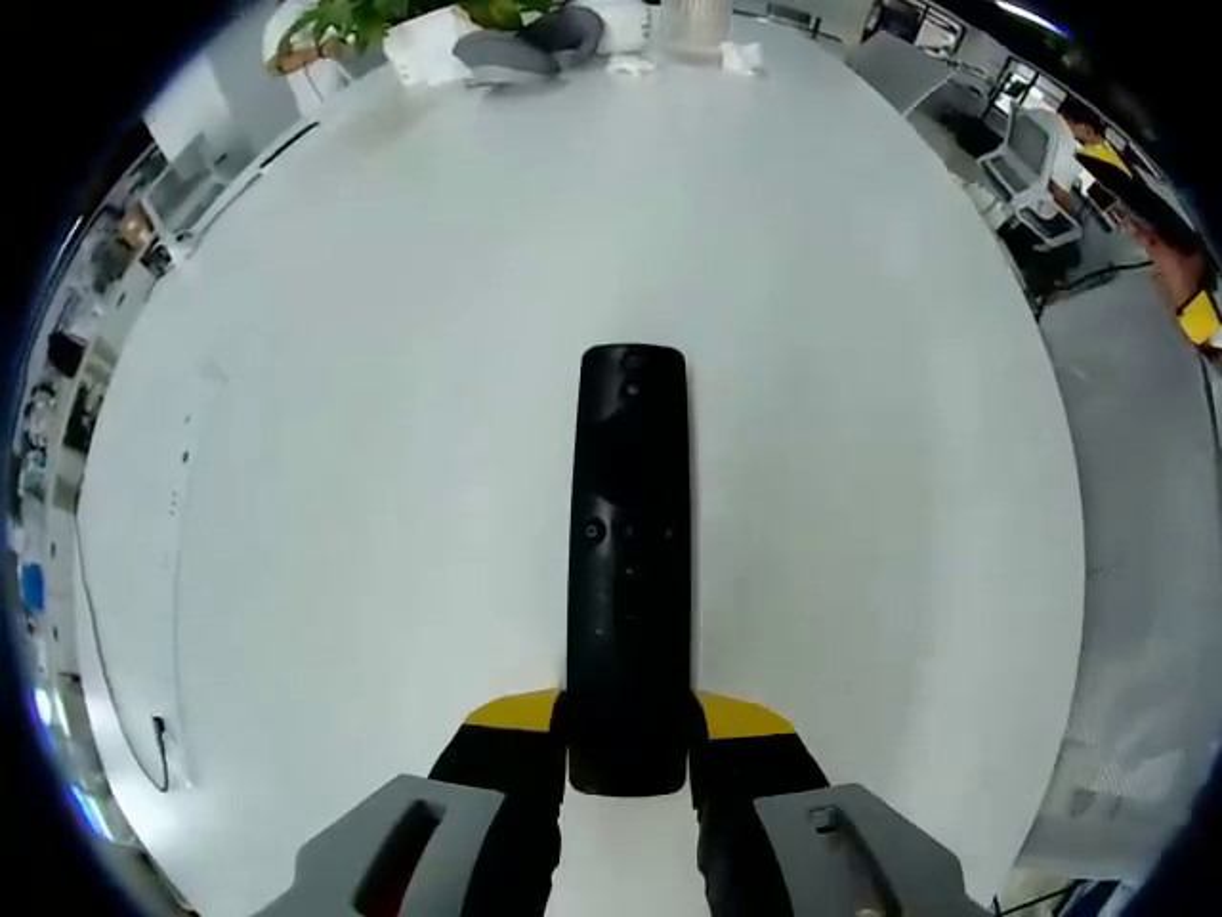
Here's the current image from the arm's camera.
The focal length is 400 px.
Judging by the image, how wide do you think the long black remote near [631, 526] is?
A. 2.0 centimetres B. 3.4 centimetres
B
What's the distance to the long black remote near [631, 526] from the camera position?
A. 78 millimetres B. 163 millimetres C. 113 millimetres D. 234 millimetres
C
